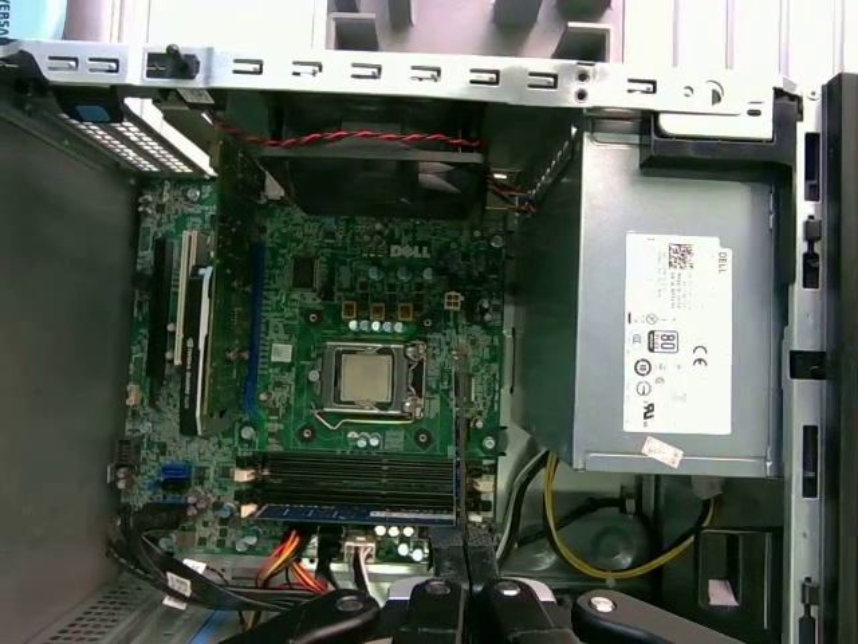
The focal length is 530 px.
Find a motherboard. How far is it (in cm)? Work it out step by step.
Position in the image: (317, 368)
Edges: (133, 341), (500, 378)
Span in pixels = √((500 − 133)² + (378 − 341)²) = 369 px
Actual span ≈ 24.1 cm
Depth = focal length × actual span / span in pixels = 530 × 24.1 / 369 = 34.6 cm
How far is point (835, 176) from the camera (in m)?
0.200
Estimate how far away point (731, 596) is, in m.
0.206
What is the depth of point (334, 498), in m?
0.338
